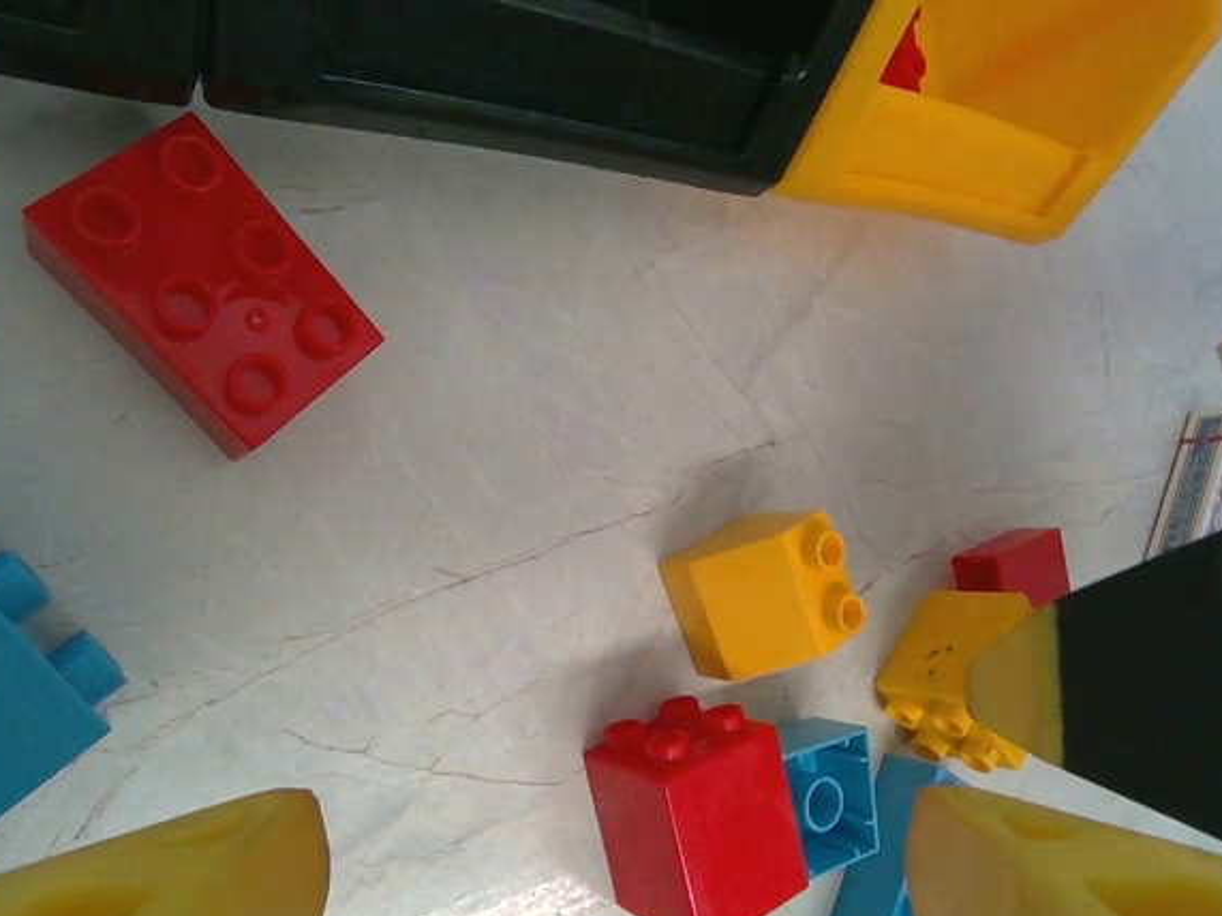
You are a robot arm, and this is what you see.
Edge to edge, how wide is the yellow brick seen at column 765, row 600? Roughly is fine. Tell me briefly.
About 41 mm.
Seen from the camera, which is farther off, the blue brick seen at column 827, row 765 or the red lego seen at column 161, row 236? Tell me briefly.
The blue brick.
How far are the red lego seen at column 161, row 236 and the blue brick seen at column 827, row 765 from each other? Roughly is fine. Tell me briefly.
About 185 mm, straight-line.
